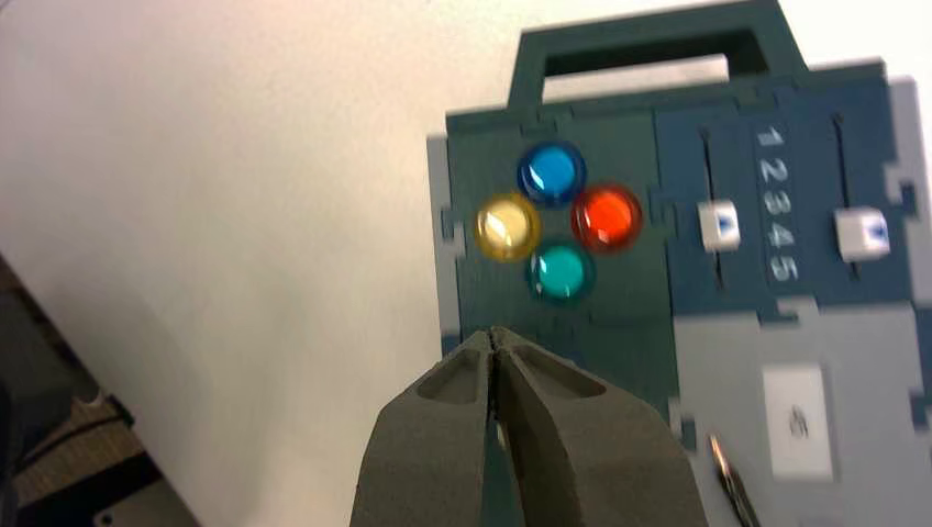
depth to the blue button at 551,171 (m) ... 0.221
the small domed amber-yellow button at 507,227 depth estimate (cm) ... 22.4
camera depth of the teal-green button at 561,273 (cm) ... 21.9
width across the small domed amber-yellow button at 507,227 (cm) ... 3.1
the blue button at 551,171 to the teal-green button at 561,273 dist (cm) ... 4.8
